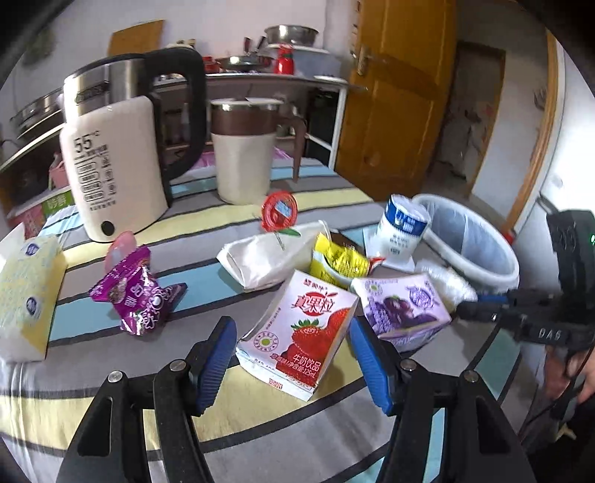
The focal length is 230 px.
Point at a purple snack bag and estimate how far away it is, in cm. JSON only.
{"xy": [131, 287], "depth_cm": 13.2}
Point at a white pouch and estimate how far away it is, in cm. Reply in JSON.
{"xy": [259, 260], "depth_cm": 17.3}
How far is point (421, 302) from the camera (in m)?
0.15
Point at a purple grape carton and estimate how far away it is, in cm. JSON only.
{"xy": [405, 311], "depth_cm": 14.5}
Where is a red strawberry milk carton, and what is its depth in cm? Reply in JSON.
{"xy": [290, 349], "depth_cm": 11.9}
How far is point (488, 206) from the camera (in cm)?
181.7
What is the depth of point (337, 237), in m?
0.24
